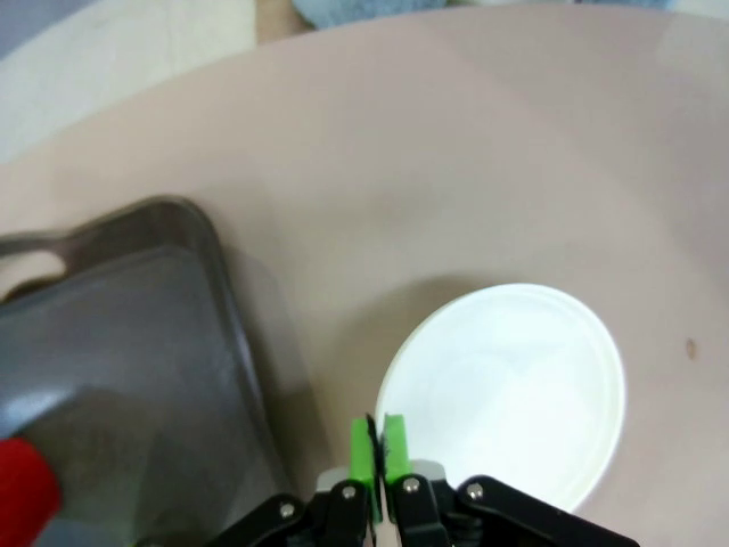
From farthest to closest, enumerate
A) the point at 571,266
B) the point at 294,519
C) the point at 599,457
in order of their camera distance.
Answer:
the point at 571,266 → the point at 599,457 → the point at 294,519

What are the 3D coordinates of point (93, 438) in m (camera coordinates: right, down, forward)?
(-0.146, 0.087, 0.187)

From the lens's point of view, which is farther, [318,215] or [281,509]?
[318,215]

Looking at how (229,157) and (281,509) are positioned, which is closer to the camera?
(281,509)

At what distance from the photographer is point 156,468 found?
194mm

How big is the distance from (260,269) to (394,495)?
13.8 cm

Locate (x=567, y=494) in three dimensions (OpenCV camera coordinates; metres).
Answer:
(0.106, 0.105, 0.168)

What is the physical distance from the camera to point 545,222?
221mm

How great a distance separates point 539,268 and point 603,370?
72 mm

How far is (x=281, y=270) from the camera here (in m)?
0.204

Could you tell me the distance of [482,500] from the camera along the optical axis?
0.083 m

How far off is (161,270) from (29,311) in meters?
0.092

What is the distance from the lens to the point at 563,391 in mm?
181

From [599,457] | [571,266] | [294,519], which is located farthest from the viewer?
[571,266]

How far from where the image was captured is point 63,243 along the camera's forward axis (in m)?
0.182

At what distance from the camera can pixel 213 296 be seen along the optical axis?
19.4 cm

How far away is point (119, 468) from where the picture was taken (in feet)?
0.621

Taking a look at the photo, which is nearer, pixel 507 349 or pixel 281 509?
pixel 281 509

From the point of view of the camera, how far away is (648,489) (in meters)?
0.245

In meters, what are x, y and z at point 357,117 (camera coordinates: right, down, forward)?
(0.001, -0.085, 0.203)

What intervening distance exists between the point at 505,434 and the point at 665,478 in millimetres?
214

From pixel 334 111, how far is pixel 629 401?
0.264 meters

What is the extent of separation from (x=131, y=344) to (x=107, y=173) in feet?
0.297
